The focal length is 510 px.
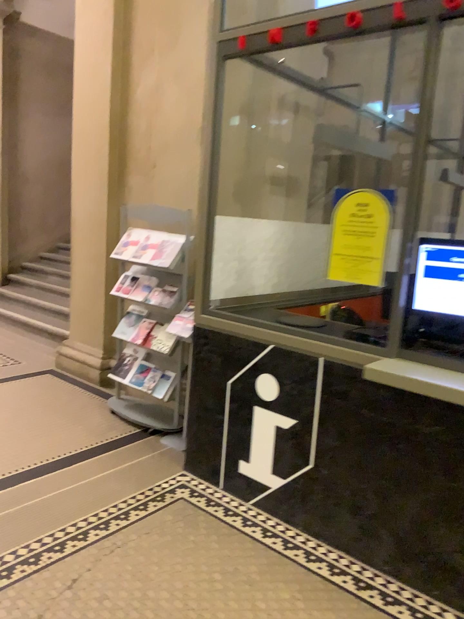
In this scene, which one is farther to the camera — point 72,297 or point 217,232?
point 72,297

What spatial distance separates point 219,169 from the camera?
12.2ft

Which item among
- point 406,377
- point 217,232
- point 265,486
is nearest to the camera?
point 406,377

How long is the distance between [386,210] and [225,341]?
114 centimetres

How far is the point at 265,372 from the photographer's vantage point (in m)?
2.70

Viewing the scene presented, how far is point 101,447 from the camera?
3346mm

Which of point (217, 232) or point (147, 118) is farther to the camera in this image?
point (147, 118)

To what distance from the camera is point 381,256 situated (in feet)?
7.50

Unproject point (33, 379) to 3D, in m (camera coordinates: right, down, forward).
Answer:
(-1.75, 0.68, 4.54)

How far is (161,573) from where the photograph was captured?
2.23 meters

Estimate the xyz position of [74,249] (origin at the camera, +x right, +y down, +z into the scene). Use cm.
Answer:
(-141, -48, 464)

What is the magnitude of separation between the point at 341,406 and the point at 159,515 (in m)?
1.10

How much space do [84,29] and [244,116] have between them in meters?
1.86

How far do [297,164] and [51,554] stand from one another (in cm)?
294

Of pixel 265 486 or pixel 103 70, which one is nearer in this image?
pixel 265 486

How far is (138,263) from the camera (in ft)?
12.1

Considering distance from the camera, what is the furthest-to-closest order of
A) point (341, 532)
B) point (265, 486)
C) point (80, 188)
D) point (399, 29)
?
point (80, 188)
point (265, 486)
point (341, 532)
point (399, 29)

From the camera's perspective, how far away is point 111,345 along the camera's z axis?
177 inches

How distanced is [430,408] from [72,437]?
2.36m

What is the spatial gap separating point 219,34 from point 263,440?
7.05 ft

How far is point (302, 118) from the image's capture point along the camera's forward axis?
3734 millimetres

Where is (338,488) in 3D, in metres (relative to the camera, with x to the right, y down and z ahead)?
(0.52, 0.89, 2.47)

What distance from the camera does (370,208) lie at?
229 centimetres
